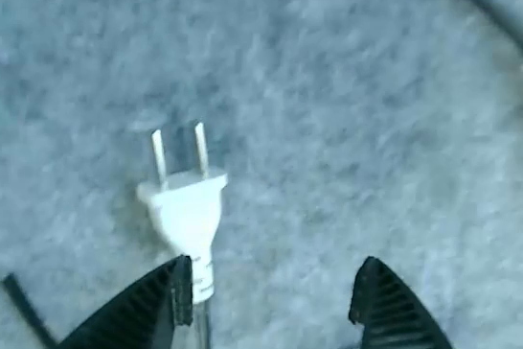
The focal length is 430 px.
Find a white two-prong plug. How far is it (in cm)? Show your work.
Location: (183, 203)
Edges: (155, 227), (220, 196)
Size in pixels = √((220 - 155)² + (227 - 196)²) = 72 px
Physical size ≈ 2.2 cm
Distance = focal length · physical size / size in pixels = 430 · 2.2 / 72 = 13.1 cm
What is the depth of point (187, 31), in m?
0.120
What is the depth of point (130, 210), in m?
0.137
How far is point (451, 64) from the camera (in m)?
0.128
